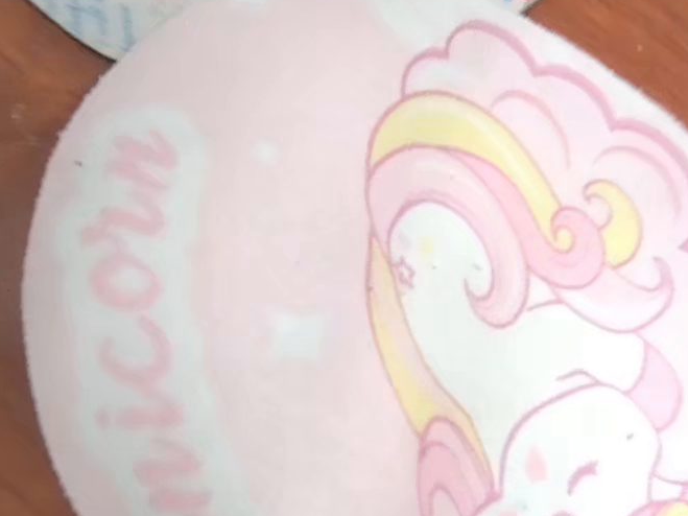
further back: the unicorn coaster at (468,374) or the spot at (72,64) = The spot at (72,64).
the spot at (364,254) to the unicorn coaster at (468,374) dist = 2.8 cm.
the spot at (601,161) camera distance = 14.7 cm.
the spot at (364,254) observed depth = 12.6 cm.
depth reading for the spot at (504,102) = 14.3 cm.
